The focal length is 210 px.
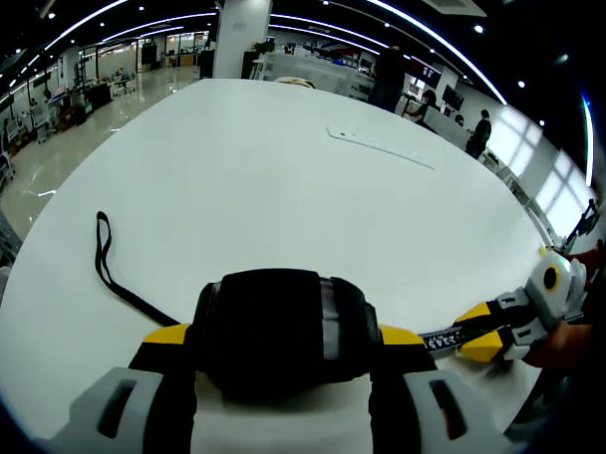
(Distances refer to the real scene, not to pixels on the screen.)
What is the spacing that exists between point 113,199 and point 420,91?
4130 millimetres

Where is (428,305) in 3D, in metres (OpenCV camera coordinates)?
(0.126, 0.076, 0.172)

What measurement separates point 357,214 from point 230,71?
5.184 meters

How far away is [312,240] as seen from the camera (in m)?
0.193

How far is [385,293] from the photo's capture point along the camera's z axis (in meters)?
0.172

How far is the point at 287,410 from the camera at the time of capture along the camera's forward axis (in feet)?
0.306

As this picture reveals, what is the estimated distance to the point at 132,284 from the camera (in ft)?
0.389

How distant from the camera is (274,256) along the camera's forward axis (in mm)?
172

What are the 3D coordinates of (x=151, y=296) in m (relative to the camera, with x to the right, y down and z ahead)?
(-0.111, 0.050, 0.119)

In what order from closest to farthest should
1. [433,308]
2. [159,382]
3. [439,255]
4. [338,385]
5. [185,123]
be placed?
[159,382] < [338,385] < [433,308] < [439,255] < [185,123]

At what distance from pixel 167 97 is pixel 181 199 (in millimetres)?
531

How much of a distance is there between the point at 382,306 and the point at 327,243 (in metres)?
0.077

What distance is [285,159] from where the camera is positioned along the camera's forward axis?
0.927ft

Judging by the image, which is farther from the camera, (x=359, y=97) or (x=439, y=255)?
(x=359, y=97)

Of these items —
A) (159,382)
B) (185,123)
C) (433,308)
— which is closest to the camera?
(159,382)

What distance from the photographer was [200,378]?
0.307 feet

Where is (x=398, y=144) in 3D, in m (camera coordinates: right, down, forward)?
(0.256, -0.220, 0.491)

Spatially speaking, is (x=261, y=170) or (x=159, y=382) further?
(x=261, y=170)

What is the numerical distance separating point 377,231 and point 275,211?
0.113 metres

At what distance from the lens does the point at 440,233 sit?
261 millimetres

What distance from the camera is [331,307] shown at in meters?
0.075

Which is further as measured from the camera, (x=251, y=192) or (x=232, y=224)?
(x=251, y=192)

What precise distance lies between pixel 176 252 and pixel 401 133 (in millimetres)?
712
